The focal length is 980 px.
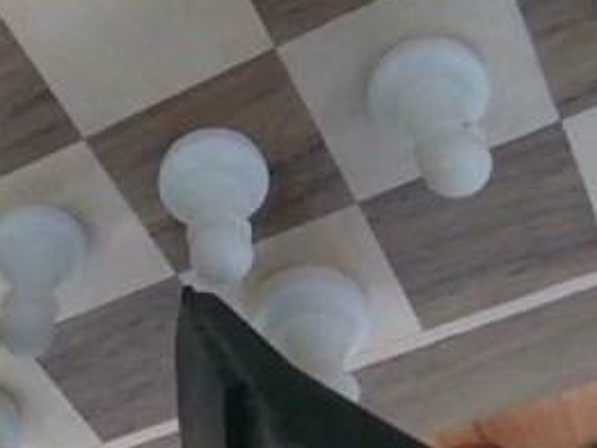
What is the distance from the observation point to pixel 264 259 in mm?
160

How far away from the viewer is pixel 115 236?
0.15 m

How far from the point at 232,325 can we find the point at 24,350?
0.06m

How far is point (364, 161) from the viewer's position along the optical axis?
150 mm

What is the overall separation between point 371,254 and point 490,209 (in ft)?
0.06

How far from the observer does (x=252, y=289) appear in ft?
0.53

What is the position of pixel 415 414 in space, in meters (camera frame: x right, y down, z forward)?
(0.020, 0.034, 0.185)

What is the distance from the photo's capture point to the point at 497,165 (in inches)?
6.06

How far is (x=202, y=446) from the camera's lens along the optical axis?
119mm

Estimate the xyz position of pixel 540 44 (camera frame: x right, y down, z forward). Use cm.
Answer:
(3.2, -2.5, 14.3)

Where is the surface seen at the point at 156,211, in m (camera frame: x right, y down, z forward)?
(-0.022, -0.002, 0.152)

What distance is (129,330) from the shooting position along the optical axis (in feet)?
0.54

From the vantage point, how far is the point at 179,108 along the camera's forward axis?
14.1 cm

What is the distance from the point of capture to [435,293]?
168 mm

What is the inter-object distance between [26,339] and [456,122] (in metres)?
0.08

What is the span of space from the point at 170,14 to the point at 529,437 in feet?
0.46

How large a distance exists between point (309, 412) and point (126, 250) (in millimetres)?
67
